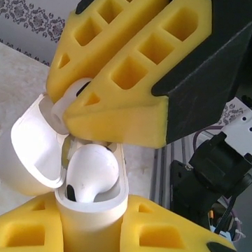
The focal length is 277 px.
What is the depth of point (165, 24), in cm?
9.1
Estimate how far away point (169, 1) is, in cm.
10.7
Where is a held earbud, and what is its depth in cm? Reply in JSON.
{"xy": [72, 92], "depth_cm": 10.6}
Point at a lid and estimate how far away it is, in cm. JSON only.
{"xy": [26, 155], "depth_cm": 7.3}
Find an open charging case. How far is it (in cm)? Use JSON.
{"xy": [88, 224], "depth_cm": 7.3}
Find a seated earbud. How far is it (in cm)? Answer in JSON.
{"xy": [93, 175], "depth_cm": 7.6}
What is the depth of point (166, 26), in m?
0.091
